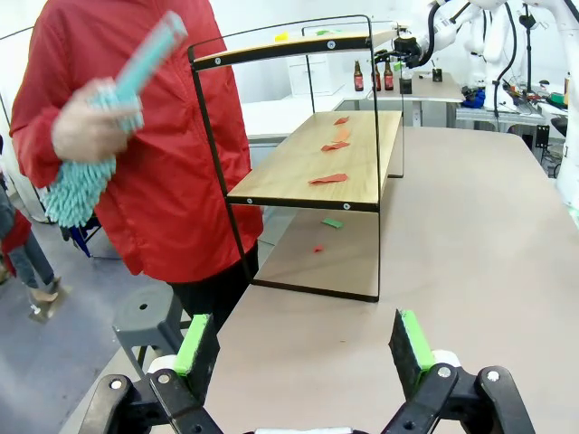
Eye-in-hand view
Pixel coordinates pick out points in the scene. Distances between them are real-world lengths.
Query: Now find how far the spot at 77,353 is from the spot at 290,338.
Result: 1.791m
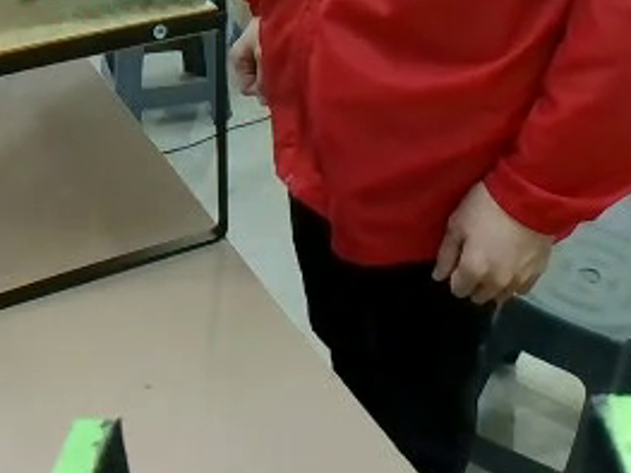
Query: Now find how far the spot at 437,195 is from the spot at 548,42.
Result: 0.146m
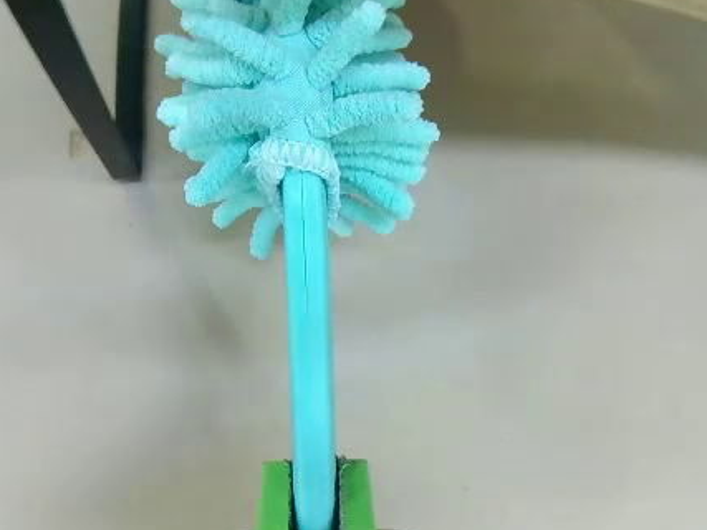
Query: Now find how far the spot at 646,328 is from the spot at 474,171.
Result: 0.118m
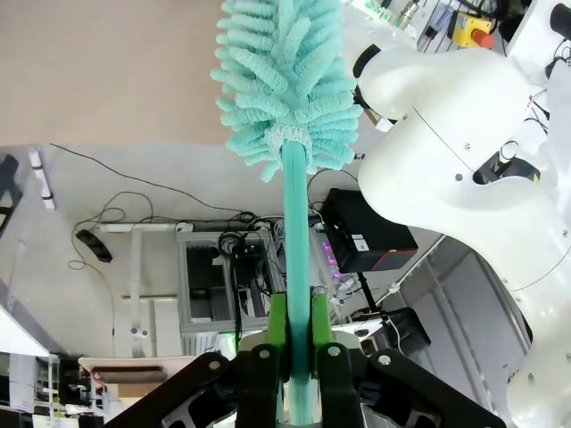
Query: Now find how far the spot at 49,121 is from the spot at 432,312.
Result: 3.450m
